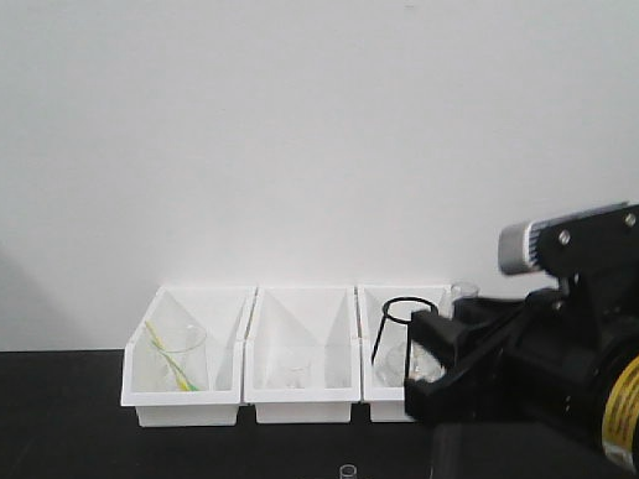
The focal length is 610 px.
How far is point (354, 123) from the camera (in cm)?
88.7
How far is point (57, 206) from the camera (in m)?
0.929
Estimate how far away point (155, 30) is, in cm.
83.4
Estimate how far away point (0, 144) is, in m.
0.880
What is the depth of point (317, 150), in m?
0.900
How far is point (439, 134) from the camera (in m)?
0.894
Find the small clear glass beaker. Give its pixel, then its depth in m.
(294, 378), 0.923 m
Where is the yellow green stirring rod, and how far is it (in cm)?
(186, 384), 90.0 cm
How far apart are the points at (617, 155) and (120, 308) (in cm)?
81.6
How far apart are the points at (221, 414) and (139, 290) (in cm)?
28.5
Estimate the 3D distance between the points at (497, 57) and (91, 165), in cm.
61.0
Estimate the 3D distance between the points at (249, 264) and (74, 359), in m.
0.336
